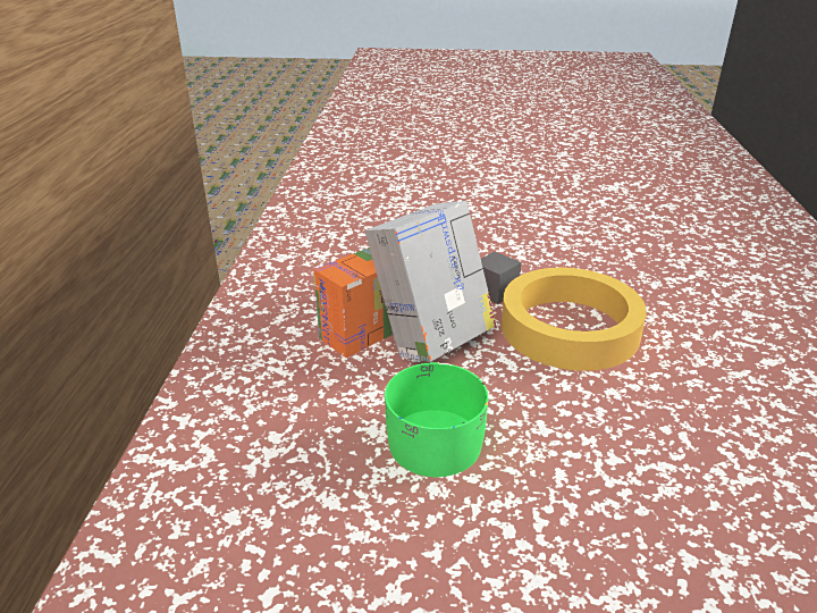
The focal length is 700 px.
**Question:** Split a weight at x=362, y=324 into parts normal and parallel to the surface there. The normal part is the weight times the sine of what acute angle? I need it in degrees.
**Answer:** 0

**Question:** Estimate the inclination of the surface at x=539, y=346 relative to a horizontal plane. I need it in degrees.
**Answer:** 90

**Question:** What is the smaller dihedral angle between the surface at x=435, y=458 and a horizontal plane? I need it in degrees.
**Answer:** 87

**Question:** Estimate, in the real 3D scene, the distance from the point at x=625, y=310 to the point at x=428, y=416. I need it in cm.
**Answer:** 17.5

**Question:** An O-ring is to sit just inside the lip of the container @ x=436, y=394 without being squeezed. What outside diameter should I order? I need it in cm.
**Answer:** 5.6

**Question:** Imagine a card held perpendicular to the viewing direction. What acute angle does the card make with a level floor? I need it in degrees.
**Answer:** 58

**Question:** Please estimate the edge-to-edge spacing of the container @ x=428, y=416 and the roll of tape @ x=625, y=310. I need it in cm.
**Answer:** 7.9

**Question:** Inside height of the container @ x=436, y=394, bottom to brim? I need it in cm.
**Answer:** 3.5

